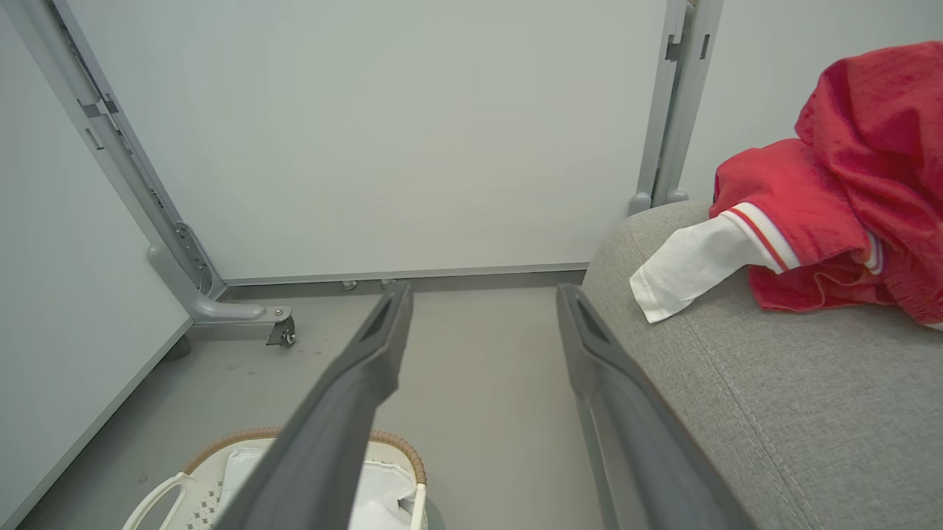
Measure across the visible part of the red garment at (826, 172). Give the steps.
Physical size ~ 16.9 cm
Endpoints: (826, 68), (826, 307)
Apparent size = 307 - 68 = 239 px
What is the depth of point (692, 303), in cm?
30.7
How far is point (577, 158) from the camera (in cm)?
68.1
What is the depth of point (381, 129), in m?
0.664
